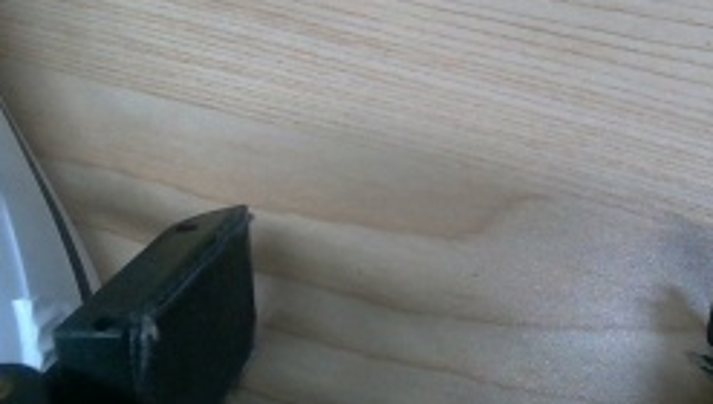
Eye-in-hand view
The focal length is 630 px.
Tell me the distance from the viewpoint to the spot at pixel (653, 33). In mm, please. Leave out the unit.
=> 131
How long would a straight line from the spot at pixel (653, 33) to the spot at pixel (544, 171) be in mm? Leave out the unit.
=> 45
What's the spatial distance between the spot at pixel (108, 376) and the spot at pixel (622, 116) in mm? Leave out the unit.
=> 102
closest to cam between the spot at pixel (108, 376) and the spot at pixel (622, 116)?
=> spot at pixel (108, 376)
